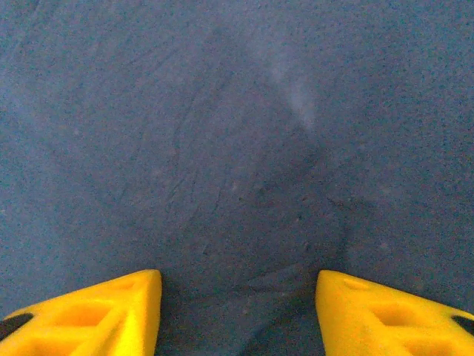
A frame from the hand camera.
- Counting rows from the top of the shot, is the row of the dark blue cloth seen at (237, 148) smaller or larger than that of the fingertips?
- The row number is smaller for the dark blue cloth seen at (237, 148).
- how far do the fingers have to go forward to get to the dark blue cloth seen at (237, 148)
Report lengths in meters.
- Around 0.007 metres to go.
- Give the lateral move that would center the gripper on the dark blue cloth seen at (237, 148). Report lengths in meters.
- Best guess: 0.001 metres to the left.
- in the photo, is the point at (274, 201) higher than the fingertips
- Yes.
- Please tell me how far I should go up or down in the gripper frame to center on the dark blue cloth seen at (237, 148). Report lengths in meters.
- Around 0.044 metres up, I think.
